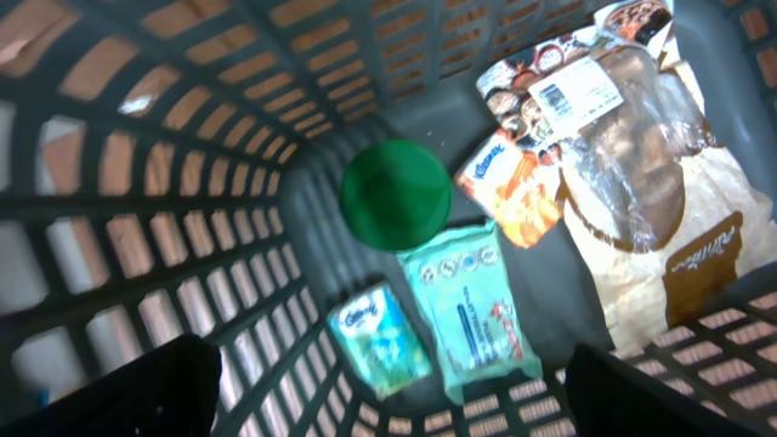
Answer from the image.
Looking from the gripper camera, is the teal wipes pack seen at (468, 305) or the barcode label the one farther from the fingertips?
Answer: barcode label
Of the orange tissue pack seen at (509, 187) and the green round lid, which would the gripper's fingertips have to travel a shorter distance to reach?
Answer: green round lid
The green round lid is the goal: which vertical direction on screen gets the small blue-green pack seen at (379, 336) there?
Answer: up
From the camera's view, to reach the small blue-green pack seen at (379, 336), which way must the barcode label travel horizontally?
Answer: left
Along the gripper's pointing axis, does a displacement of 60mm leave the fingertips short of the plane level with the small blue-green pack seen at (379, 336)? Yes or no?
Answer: yes
